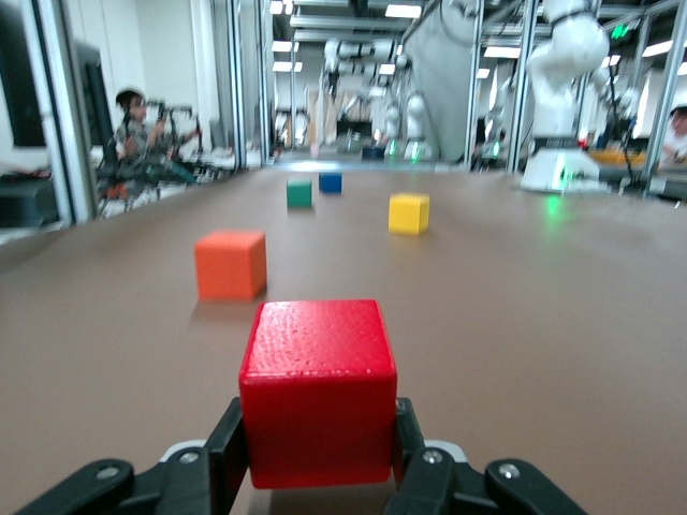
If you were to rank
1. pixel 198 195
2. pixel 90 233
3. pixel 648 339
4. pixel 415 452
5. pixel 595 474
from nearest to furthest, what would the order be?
pixel 415 452 < pixel 595 474 < pixel 648 339 < pixel 90 233 < pixel 198 195

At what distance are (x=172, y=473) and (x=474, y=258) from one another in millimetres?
443

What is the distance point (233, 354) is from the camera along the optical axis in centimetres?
27.2

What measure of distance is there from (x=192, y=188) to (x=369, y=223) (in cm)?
67.5

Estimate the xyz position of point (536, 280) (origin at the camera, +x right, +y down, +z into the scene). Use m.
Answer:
(0.193, 0.019, 0.422)

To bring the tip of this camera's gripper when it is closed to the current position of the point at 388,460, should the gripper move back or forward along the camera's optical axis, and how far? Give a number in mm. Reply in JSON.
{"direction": "back", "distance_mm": 26}

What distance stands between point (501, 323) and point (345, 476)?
0.220 meters

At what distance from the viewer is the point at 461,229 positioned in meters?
0.655

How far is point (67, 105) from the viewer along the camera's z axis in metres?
0.557

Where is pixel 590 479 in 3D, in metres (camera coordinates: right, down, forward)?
(0.104, 0.092, 0.175)

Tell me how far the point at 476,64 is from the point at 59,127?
2.324 meters

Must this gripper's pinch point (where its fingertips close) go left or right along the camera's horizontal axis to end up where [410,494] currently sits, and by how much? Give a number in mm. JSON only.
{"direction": "right", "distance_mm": 25}

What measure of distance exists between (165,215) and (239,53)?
1128mm

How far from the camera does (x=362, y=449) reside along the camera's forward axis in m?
0.137

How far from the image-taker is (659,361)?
0.270m

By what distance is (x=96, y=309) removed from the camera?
33.7cm

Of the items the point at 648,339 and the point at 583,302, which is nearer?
the point at 648,339

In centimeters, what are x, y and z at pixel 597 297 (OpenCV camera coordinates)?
(22.9, 3.3, 37.8)

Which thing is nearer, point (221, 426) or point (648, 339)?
point (221, 426)

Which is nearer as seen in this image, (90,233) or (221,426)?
(221,426)

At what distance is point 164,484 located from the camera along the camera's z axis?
103 millimetres

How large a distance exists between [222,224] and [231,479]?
56.8 cm

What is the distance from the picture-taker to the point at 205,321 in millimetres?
320

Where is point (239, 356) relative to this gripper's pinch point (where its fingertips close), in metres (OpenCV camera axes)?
(-0.059, -0.001, 0.105)

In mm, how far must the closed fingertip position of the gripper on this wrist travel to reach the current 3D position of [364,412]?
39

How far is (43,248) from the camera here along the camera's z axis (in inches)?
20.13

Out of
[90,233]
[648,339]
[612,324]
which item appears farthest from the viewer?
[90,233]
